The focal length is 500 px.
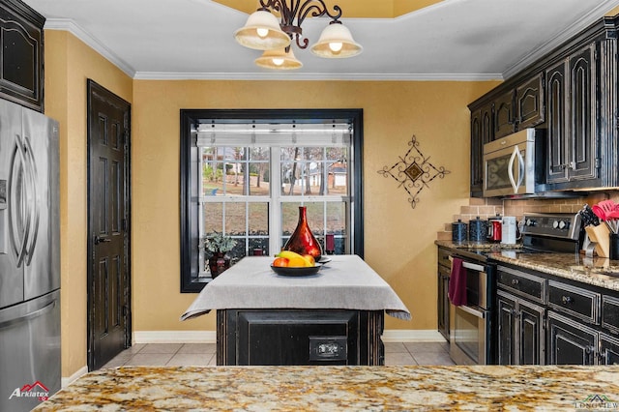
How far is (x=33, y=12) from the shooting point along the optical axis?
316 centimetres

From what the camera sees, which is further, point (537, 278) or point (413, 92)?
point (413, 92)

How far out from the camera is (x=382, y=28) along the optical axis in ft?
11.4

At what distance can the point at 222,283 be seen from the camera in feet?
7.04

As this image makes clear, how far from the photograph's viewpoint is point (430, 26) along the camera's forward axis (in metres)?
3.44

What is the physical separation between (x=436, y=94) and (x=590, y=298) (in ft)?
9.26

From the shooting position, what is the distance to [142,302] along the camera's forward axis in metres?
4.67

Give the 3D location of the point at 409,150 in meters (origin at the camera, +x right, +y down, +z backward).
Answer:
(0.95, -0.53, -4.69)

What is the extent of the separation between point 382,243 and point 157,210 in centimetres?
215

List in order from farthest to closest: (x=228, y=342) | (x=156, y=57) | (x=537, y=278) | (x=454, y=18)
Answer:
(x=156, y=57), (x=454, y=18), (x=537, y=278), (x=228, y=342)

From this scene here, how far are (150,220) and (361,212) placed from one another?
1985 millimetres

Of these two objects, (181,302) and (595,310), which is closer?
(595,310)

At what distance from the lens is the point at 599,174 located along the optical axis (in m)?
2.80

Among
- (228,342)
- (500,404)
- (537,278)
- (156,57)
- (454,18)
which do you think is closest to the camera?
(500,404)

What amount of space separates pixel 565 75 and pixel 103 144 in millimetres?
3377

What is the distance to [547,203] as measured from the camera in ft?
13.1

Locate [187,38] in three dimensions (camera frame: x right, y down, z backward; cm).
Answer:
(-91, -125, -369)

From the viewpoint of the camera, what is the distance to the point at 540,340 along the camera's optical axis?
9.09 feet

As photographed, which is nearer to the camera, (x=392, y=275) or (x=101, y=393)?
(x=101, y=393)

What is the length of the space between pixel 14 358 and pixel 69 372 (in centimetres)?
80

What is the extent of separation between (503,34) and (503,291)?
1833 millimetres

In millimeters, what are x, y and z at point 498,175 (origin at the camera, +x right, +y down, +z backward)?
(1512, -244, -3959)

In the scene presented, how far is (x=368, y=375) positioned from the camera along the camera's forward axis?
2.79 feet
